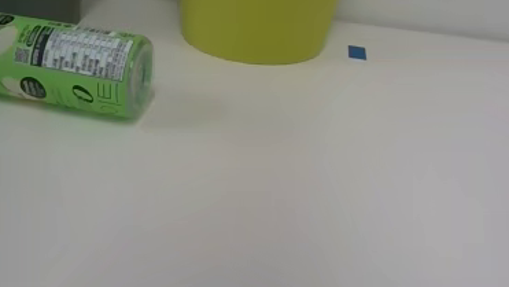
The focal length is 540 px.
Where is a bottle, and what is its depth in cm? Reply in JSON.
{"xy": [13, 55], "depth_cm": 40.0}
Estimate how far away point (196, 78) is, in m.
0.496
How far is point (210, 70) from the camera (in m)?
0.514
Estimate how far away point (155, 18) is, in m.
0.628
